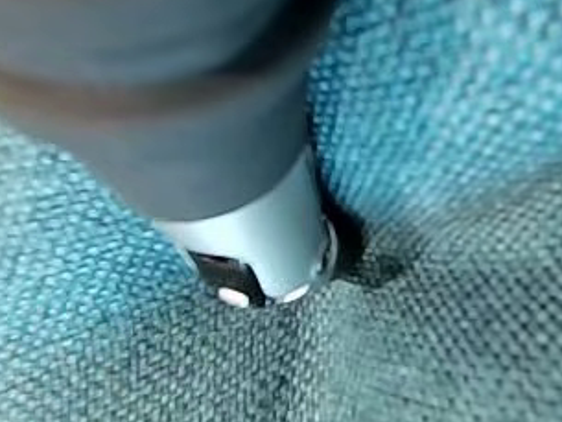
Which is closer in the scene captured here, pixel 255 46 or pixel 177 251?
pixel 255 46

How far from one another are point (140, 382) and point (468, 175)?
6.7 centimetres

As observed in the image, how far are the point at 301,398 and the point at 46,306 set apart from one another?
47 mm

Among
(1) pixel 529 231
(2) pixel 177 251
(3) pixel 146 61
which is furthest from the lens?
(2) pixel 177 251

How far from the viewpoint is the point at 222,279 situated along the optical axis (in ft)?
0.323

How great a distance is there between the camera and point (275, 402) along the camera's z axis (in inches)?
4.19

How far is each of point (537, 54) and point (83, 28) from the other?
0.156ft

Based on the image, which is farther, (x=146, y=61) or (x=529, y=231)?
(x=529, y=231)

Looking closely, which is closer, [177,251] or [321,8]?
[321,8]

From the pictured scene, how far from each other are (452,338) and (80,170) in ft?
0.219

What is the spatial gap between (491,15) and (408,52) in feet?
0.045

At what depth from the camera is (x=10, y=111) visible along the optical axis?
0.071 metres

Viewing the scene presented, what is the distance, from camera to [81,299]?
0.108m

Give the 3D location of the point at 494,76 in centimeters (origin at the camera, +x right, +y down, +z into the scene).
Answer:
(2.6, -1.7, 6.9)

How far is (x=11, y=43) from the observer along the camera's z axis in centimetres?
6.2

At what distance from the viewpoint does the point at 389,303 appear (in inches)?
3.99

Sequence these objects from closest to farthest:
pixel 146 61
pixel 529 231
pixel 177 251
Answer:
pixel 146 61 → pixel 529 231 → pixel 177 251

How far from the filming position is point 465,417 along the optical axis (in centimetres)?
8.9

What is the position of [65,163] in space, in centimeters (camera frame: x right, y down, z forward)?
(-3.5, -0.8, 10.1)

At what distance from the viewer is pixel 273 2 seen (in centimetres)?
6.4

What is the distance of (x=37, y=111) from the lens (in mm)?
71

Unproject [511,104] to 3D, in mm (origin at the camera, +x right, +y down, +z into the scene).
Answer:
(30, -14, 73)

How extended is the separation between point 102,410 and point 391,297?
0.054 m
